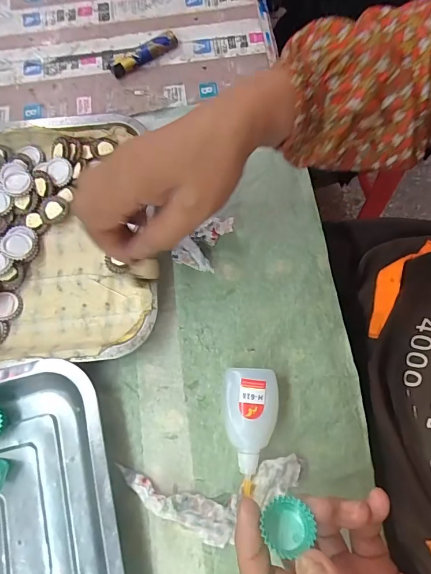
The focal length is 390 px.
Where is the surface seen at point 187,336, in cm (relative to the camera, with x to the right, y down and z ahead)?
(-2.5, 4.4, 34.4)

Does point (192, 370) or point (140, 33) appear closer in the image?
point (192, 370)

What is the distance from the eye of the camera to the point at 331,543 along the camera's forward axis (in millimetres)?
253

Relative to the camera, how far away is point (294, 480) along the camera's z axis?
0.992ft

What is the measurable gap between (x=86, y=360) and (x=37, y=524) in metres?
0.133

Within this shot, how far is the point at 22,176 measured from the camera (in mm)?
370

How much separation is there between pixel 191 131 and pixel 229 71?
0.223m

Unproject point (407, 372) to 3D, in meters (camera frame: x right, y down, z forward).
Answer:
(0.153, 0.068, 0.309)

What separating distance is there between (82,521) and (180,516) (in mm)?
77

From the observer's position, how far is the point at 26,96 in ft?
1.379

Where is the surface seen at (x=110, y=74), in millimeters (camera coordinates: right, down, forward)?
(-115, -231, 421)

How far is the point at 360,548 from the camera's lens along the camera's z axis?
0.836 feet

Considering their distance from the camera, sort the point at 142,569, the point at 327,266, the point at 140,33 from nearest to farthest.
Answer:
the point at 142,569
the point at 327,266
the point at 140,33

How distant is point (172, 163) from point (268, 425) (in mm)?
204

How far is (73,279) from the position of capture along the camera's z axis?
35.8 centimetres

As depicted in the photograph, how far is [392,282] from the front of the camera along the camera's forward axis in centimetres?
39.4

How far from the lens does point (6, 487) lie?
0.314m

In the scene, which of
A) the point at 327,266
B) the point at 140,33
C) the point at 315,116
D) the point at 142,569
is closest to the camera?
the point at 315,116

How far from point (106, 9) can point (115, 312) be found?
36.4cm

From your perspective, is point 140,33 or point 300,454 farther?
point 140,33

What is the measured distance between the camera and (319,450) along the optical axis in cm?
31.7

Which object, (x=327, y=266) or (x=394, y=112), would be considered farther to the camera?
(x=327, y=266)

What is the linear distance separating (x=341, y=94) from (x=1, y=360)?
1.071 ft
